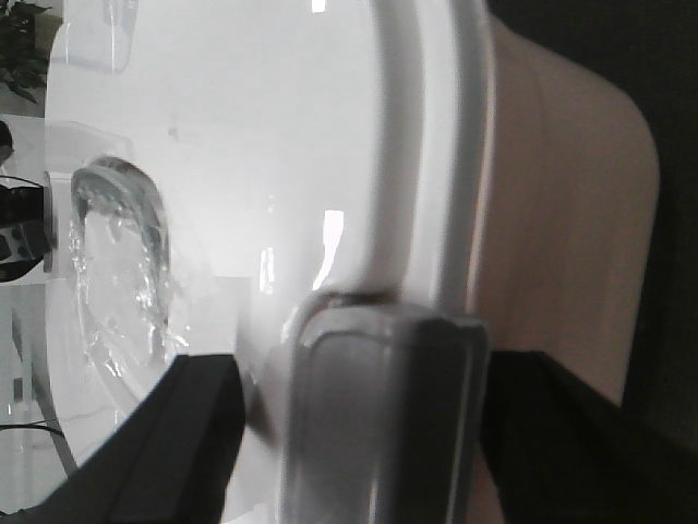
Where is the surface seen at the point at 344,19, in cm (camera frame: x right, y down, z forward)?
(-0.1, -3.9, 9.6)

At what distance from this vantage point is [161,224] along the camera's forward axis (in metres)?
0.169

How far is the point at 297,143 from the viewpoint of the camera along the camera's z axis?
0.359 ft

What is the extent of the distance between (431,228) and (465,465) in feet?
0.126

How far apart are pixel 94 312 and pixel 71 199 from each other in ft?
0.181

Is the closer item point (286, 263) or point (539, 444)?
point (539, 444)

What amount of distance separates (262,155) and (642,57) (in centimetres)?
15.1

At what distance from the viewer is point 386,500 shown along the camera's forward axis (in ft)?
0.285

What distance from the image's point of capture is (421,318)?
85 mm

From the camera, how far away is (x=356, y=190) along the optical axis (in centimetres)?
9.5

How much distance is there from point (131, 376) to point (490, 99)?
169mm

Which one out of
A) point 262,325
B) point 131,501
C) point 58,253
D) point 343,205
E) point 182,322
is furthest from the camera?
point 58,253

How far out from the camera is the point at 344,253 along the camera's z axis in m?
0.098

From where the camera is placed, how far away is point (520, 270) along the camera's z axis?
0.109 metres

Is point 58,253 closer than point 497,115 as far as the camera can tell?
No

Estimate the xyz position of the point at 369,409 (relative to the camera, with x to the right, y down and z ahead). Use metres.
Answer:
(0.003, 0.028, 0.089)

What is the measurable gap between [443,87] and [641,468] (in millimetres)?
62

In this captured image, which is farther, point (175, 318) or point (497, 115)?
point (175, 318)

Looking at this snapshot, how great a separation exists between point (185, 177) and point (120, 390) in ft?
0.347

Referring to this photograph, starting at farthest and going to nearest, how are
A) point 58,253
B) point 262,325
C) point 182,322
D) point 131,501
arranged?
point 58,253
point 182,322
point 262,325
point 131,501

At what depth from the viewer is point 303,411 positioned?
0.345 feet

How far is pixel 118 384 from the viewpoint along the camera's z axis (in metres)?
0.214

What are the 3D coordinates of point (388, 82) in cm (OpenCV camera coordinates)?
(0.7, -2.7, 9.0)
